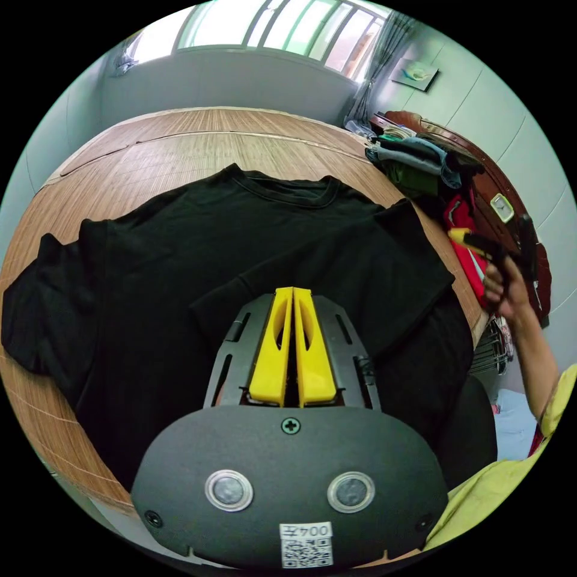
Q: Out of pixel column 226, row 218 and pixel column 377, row 256, which is closer in?
[a] pixel column 377, row 256
[b] pixel column 226, row 218
A: [b] pixel column 226, row 218
Q: Could you estimate how far pixel column 333, row 157 is from the camera?
[a] 66.3 cm
[b] 33.9 cm
A: [a] 66.3 cm
Q: From pixel column 395, row 318, how far is pixel column 377, row 256?
[a] 7.7 cm
[b] 14.9 cm
A: [b] 14.9 cm
Q: Looking at this photo, what's the depth of pixel column 354, row 243?
[a] 35.3 cm
[b] 14.1 cm
[c] 22.3 cm
[d] 55.8 cm
A: [a] 35.3 cm
Q: depth from camera for pixel column 426, row 194
[a] 38.0 cm
[b] 19.2 cm
[c] 9.6 cm
[d] 75.5 cm
A: [d] 75.5 cm
